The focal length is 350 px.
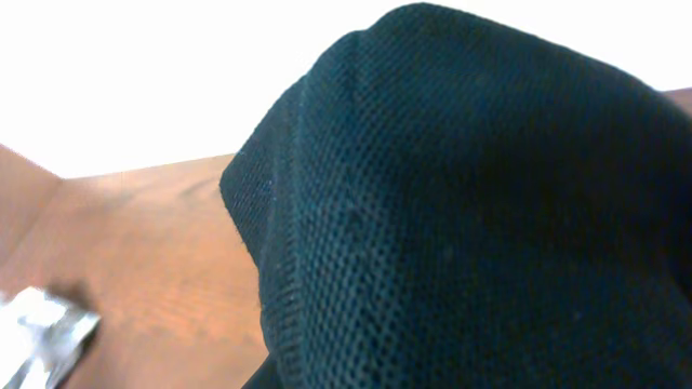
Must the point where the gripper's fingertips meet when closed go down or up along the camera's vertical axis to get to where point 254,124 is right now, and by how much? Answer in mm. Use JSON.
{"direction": "up", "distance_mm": 158}

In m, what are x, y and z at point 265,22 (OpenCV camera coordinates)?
(-0.100, -0.222, 0.454)

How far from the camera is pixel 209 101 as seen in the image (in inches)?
23.80

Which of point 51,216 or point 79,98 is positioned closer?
point 79,98

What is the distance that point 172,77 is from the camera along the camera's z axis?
572 mm

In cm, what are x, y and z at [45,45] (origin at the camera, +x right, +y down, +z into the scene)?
(-48.1, -23.8, 56.3)

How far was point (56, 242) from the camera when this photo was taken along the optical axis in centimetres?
79.3

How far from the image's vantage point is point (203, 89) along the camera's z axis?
584 mm

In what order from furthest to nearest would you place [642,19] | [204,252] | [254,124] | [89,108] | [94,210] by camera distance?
[94,210]
[89,108]
[254,124]
[204,252]
[642,19]

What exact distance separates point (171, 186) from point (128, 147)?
164 mm

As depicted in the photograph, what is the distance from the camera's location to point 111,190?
0.822m

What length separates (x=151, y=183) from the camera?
0.770m

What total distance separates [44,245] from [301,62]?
76.9 centimetres

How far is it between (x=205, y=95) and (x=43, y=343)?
1.520 feet

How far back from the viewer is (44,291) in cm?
70.9

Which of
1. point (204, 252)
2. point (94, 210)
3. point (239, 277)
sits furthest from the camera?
point (94, 210)

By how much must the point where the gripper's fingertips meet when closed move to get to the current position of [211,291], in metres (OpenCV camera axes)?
(-0.202, 0.117, 0.444)

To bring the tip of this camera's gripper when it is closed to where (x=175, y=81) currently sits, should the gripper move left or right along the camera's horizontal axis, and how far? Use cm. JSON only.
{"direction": "left", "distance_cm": 27.6}

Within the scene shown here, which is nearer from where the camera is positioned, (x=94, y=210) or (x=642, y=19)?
(x=642, y=19)

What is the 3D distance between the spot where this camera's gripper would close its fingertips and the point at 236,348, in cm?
43.7

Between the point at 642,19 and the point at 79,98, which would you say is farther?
the point at 79,98

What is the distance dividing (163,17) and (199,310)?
0.422 meters

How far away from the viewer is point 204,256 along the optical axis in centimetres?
58.6

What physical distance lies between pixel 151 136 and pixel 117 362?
430 mm

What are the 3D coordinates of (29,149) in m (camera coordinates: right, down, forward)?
(-0.798, -0.110, 0.885)

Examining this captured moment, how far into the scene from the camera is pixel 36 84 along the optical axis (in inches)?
25.91

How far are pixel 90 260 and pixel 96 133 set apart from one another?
277 millimetres
